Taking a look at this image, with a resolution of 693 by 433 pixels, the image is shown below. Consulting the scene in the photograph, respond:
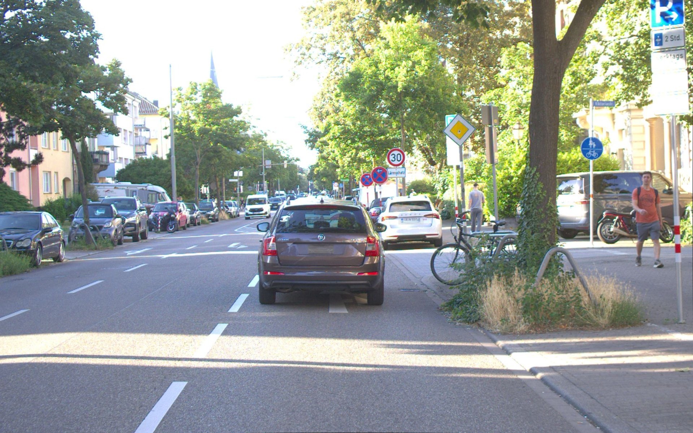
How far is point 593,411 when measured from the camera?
872cm

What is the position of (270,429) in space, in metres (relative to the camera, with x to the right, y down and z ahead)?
(-0.48, 1.41, 8.05)

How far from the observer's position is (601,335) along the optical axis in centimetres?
1303

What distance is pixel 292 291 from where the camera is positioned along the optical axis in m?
16.2

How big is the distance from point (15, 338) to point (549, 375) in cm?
612

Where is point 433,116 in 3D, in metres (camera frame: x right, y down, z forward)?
(2.79, -2.97, 38.67)

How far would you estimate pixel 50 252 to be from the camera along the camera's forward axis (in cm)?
3120

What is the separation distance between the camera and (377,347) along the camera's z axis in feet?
41.5

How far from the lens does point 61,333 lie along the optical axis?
13.6 m

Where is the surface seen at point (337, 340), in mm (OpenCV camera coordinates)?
(-68, 1336, 12938)

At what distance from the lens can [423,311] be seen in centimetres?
1635

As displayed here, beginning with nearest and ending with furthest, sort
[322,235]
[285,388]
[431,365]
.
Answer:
[285,388] → [431,365] → [322,235]

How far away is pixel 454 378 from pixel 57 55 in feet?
64.7

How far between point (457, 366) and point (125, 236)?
112 feet

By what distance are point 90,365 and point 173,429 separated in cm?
306

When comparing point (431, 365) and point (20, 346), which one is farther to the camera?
point (20, 346)

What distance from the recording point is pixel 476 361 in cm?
1152

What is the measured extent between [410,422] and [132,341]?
16.5 ft

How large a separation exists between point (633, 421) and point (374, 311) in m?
8.08

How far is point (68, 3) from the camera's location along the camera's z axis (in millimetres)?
29251

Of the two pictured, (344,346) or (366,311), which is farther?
(366,311)

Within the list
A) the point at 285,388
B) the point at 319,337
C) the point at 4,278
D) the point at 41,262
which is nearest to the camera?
the point at 285,388

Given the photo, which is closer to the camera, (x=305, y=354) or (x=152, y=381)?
(x=152, y=381)
